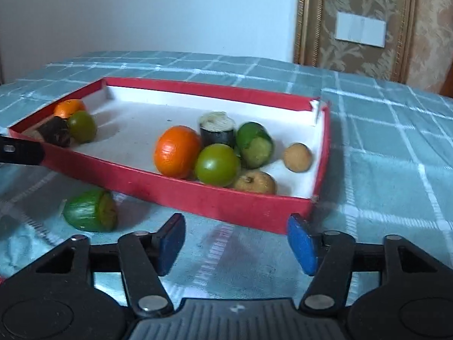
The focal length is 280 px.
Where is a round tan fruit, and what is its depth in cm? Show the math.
Location: (298, 157)
Edges: (284, 151), (311, 165)
Apparent span = √((311 - 284)² + (165 - 151)²) = 30 px
Real span ≈ 2.7 cm
Distance from the camera = focal length · real span / apparent span = 280 · 2.7 / 30 = 25.2 cm
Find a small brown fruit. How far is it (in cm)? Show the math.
Location: (254, 182)
Edges: (237, 179), (276, 184)
Apparent span = √((276 - 237)² + (184 - 179)²) = 39 px
Real span ≈ 2.8 cm
Distance from the camera = focal length · real span / apparent span = 280 · 2.8 / 39 = 20.1 cm
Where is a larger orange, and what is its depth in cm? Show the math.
Location: (176, 151)
Edges: (156, 143), (196, 159)
Apparent span = √((196 - 156)² + (159 - 143)²) = 43 px
Real span ≈ 3.5 cm
Distance from the camera = focal length · real span / apparent span = 280 · 3.5 / 43 = 22.8 cm
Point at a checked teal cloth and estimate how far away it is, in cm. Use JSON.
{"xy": [409, 172], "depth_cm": 26.2}
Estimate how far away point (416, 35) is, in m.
0.819
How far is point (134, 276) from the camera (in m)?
0.066
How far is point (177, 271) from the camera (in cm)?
15.7
